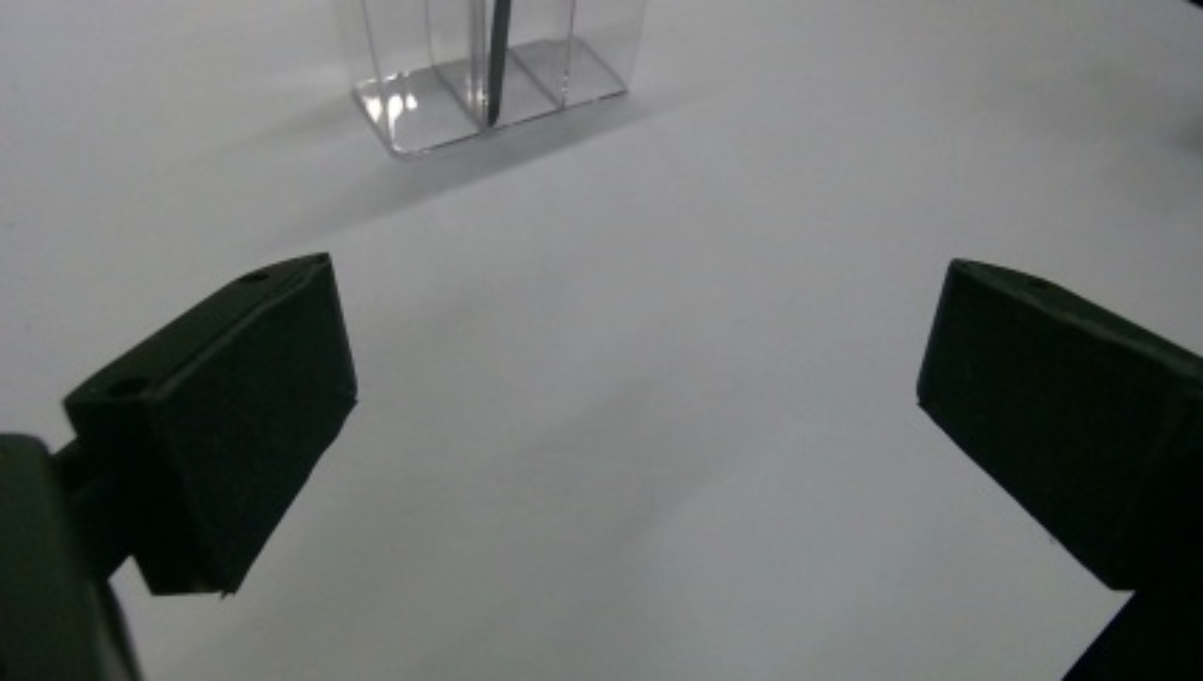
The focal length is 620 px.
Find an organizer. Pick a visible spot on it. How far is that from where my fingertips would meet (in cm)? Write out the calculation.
Where the fingertips would meet: pixel (628, 313), depth: about 10.8 cm
Organizer: pixel (469, 66), depth: about 24.9 cm
Ahead = object depth - fingertip depth = 24.9 - 10.8 = 14.1 cm
Right of the fingertips: about -5.8 cm
Down from the fingertips: about -10.7 cm
Straight-line distance = sqrt(ahead^2 + right^2 + down^2) = sqrt(14.1^2 + (-5.8)^2 + (-10.7)^2) = 18.6 cm
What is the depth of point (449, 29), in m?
0.232
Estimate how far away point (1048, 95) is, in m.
0.365
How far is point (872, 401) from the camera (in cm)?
22.5
